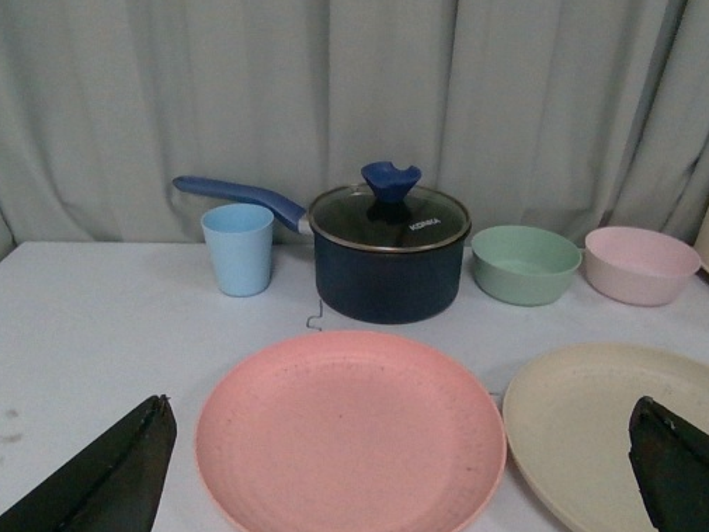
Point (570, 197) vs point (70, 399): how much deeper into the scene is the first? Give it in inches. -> 8.2
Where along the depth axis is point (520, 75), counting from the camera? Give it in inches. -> 23.3
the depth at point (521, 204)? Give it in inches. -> 26.8
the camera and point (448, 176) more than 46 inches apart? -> no
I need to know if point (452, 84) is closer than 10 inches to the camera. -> no
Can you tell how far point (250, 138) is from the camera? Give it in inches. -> 24.7
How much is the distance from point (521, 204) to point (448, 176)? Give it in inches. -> 3.9
